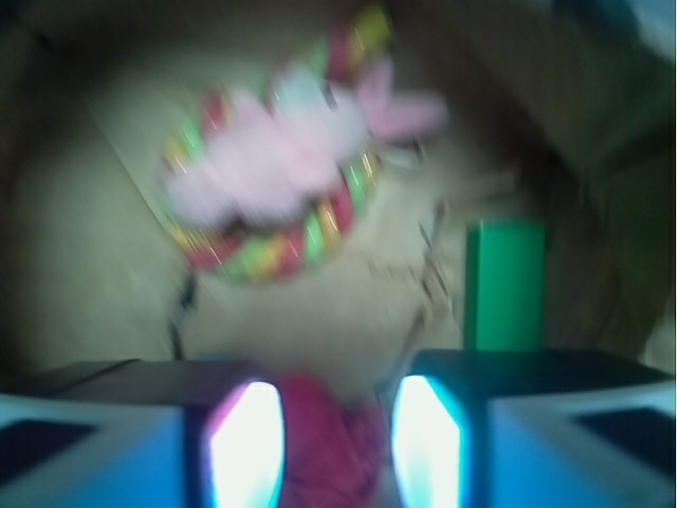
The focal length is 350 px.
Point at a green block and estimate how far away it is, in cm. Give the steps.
Position in the image: (504, 251)
Endpoints: (465, 285), (542, 287)
Size in pixels = √((542 - 465)² + (287 - 285)²) = 77 px
Actual size ≈ 3.3 cm
Distance from the camera = focal length · actual size / size in pixels = 350 · 3.3 / 77 = 15.0 cm
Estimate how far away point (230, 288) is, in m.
0.16
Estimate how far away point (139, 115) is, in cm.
15.2
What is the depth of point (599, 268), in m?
0.16
